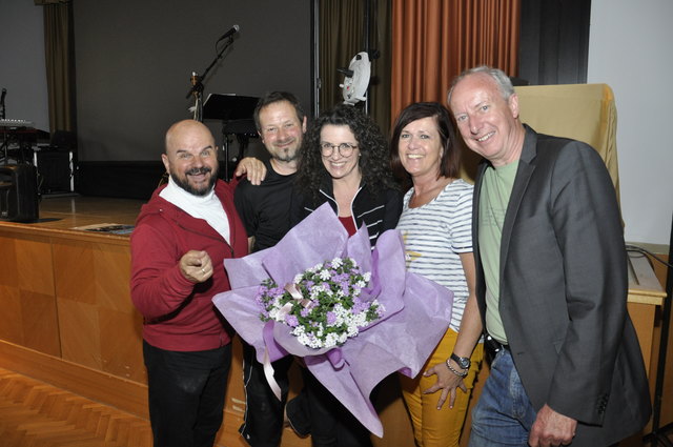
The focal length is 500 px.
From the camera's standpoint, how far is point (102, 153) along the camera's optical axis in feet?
25.6

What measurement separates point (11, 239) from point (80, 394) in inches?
46.0

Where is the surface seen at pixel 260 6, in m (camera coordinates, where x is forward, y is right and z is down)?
(6.13, -0.93, -2.63)

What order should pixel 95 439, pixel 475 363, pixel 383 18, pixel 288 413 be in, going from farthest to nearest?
pixel 383 18, pixel 95 439, pixel 288 413, pixel 475 363

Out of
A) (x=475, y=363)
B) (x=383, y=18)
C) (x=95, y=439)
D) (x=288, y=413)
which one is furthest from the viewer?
(x=383, y=18)

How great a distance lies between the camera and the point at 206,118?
202 inches

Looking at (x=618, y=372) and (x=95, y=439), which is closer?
(x=618, y=372)

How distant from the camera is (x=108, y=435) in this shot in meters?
2.81

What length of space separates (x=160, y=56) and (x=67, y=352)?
5.00 metres

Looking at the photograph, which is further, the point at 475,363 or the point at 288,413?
the point at 288,413

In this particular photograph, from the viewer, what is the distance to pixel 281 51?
6031 millimetres

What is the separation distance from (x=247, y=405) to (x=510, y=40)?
109 inches

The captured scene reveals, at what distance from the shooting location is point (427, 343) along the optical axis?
1.39 m

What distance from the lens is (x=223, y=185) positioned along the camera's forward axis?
6.93ft

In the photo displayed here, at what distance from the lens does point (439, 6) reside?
3.54 meters

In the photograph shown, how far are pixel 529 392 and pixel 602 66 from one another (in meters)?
2.33

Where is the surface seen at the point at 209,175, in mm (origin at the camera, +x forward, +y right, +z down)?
(1863, -468, -179)

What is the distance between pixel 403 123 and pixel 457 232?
1.37ft

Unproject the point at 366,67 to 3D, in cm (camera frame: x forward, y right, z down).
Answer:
(390, 23, -120)

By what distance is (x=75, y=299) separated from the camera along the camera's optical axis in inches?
125

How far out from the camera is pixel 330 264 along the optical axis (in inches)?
51.8

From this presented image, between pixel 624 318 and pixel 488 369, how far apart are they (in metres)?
0.93

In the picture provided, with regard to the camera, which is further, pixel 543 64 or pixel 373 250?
pixel 543 64
